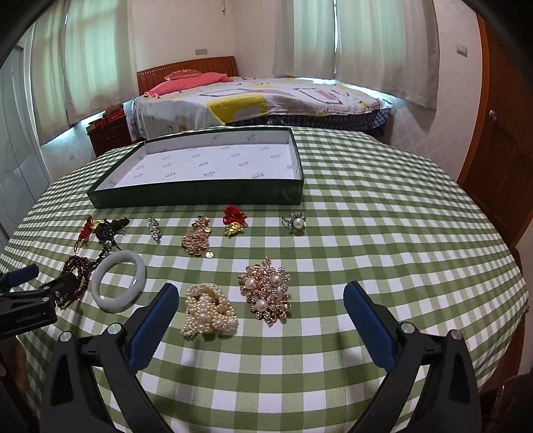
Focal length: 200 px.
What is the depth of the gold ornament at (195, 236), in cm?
20.8
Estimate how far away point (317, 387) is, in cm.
10.0
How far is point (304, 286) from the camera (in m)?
0.161
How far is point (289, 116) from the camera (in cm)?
70.3
